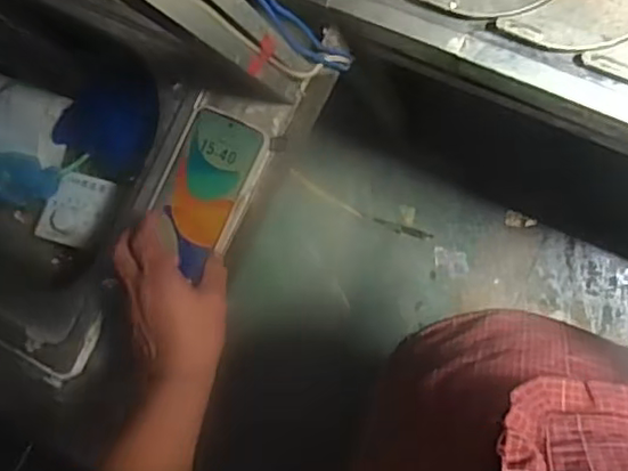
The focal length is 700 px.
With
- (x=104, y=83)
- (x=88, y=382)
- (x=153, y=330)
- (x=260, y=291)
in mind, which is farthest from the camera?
(x=260, y=291)

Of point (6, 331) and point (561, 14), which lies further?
point (6, 331)

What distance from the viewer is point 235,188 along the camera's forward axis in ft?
2.123

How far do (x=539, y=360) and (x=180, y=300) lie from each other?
0.275 metres

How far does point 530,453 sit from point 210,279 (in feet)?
0.960

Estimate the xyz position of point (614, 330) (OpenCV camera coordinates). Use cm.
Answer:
(51.3, 15.8, 119.9)

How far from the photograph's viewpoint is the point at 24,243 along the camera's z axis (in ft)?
2.835

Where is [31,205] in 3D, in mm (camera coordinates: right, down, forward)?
(-352, -39, 873)

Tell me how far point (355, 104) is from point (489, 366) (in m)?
0.795

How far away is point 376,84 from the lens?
1212 millimetres

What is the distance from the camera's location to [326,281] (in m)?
1.324

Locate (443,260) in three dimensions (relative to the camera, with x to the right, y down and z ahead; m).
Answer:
(0.234, 0.042, 1.256)

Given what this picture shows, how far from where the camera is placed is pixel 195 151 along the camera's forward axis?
653mm

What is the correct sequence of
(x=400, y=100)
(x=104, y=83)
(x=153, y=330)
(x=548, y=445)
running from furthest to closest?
1. (x=400, y=100)
2. (x=104, y=83)
3. (x=153, y=330)
4. (x=548, y=445)

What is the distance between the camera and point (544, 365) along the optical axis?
0.523m

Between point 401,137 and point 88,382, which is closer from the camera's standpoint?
point 88,382

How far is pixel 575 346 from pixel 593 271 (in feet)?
2.241

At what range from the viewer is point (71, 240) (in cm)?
81.6

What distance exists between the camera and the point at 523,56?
1.893ft

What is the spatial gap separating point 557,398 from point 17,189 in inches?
25.54

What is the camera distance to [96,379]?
68.0 centimetres

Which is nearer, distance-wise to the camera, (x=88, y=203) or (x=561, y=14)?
(x=561, y=14)

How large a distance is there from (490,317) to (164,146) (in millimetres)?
343
